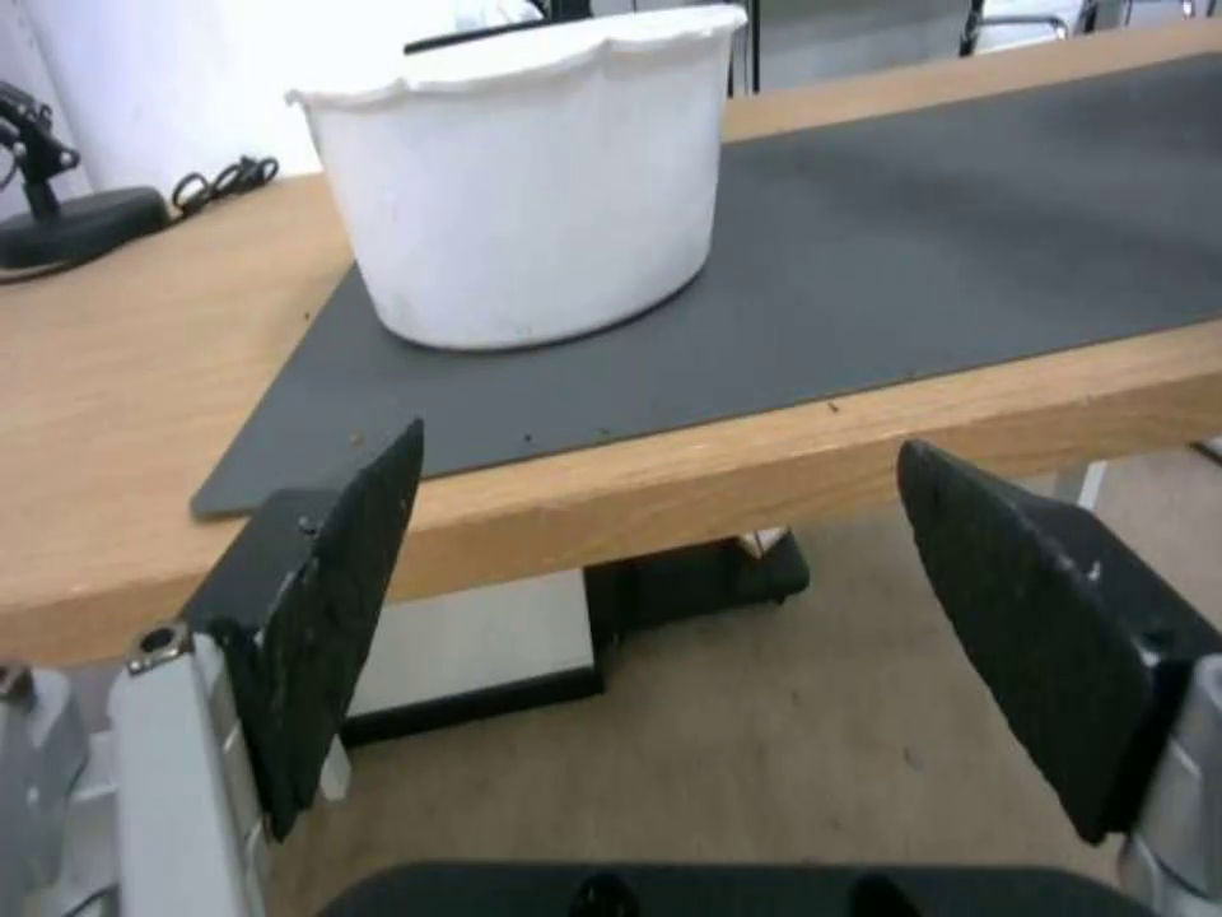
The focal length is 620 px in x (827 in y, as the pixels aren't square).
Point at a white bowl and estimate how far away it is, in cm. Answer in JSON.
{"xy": [523, 176], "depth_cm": 23.9}
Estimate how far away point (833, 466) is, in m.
0.208
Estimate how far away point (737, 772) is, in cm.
101.1
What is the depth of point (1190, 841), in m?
0.068
